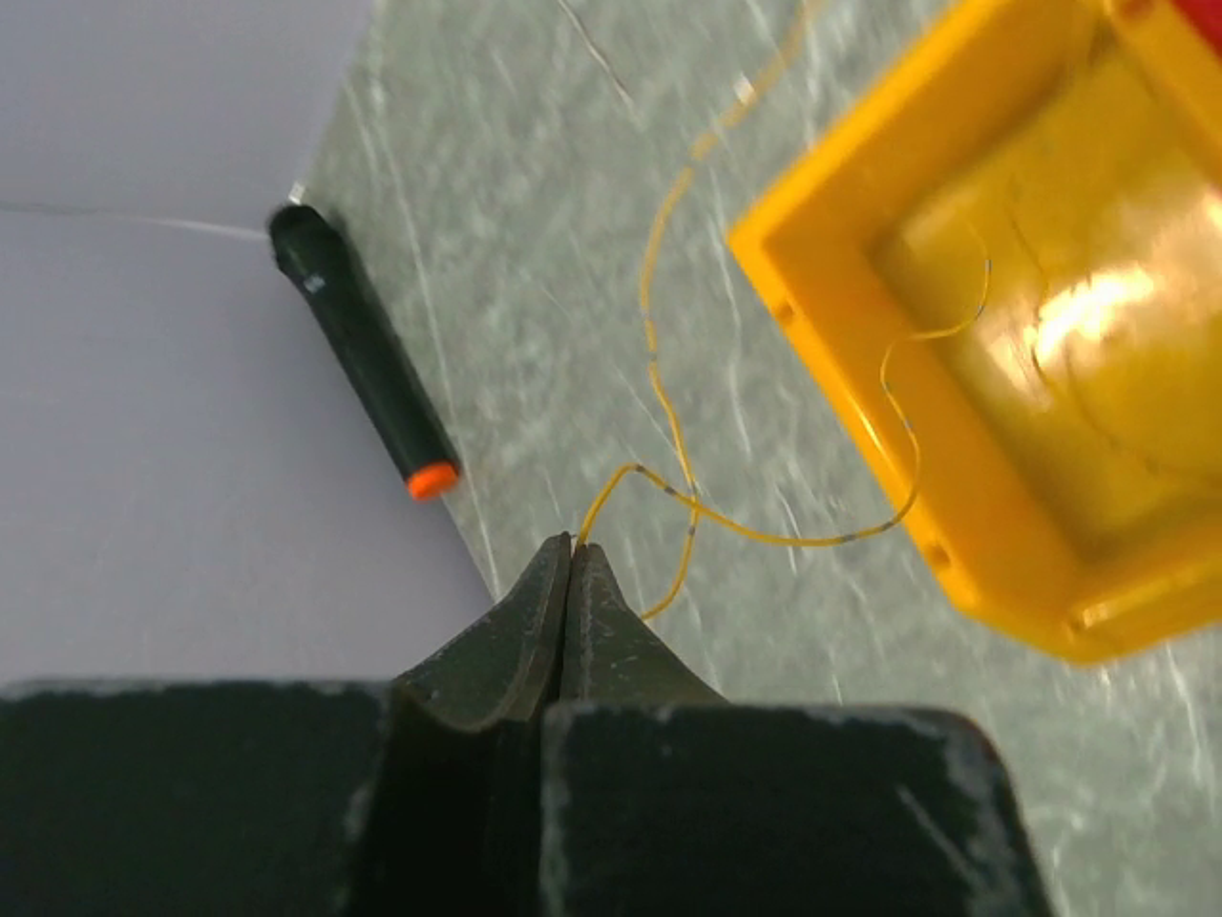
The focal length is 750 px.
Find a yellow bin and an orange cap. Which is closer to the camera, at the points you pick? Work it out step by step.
Yellow bin: pixel (1041, 142), depth ≈ 24.7 cm
Orange cap: pixel (434, 478), depth ≈ 49.0 cm
Compare the depths: 24.7 < 49.0
Closer to the camera: yellow bin
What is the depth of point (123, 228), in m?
0.543
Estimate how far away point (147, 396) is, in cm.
48.2
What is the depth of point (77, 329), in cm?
48.0
